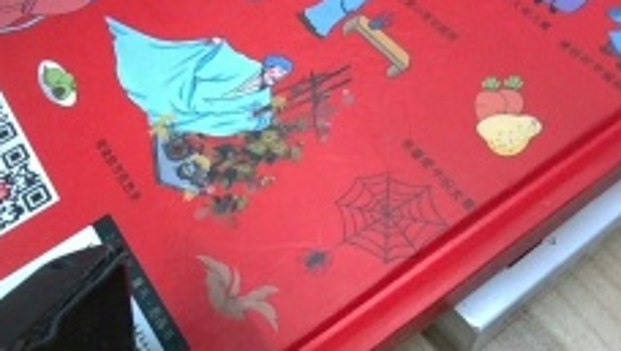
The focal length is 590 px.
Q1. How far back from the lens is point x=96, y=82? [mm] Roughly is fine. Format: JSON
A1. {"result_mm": 126}

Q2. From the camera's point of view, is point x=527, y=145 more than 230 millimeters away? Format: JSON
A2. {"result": false}

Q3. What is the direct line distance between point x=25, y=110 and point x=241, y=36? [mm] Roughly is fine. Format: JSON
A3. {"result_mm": 47}

